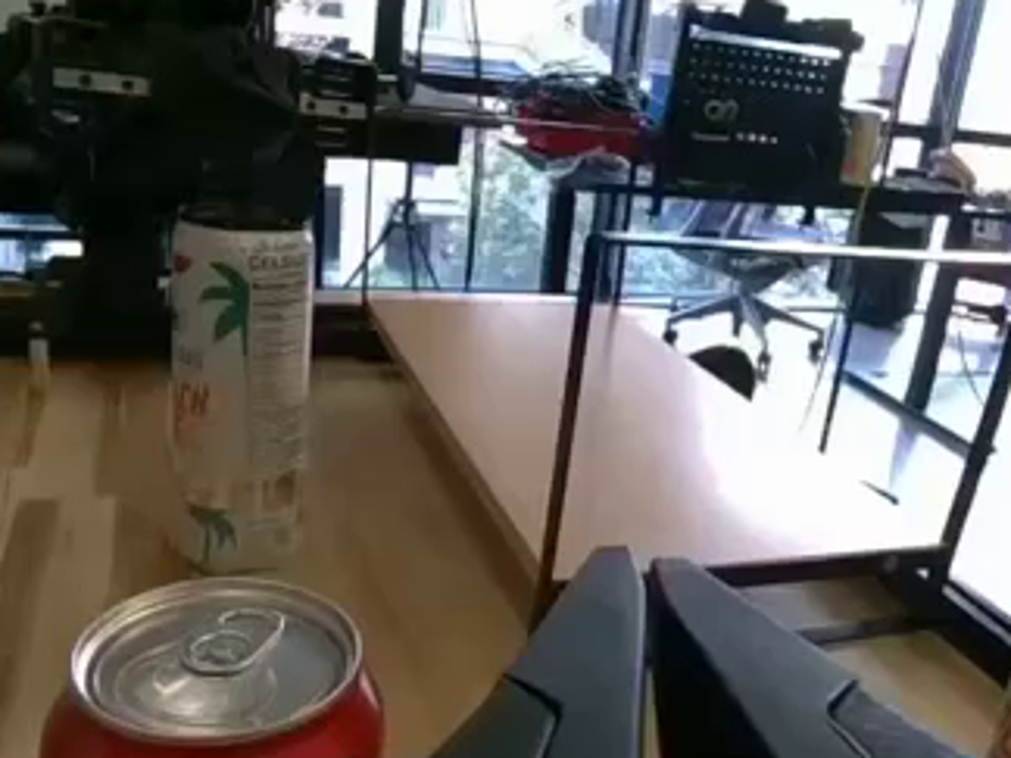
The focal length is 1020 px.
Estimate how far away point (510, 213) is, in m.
3.077
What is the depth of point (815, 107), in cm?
246.5
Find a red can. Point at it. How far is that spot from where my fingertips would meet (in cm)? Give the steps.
Where the fingertips would meet: at (672, 594), depth ≈ 10.9 cm
Red can: at (216, 712), depth ≈ 18.0 cm
Ahead = object depth − fingertip depth = 18.0 − 10.9 = 7.1 cm
Right of the fingertips ≈ -7.4 cm
Down from the fingertips ≈ 3.3 cm
Distance = √(ahead² + right² + down²) = √(7.1² + (-7.4)² + 3.3²) = 10.8 cm
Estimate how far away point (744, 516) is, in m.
0.467
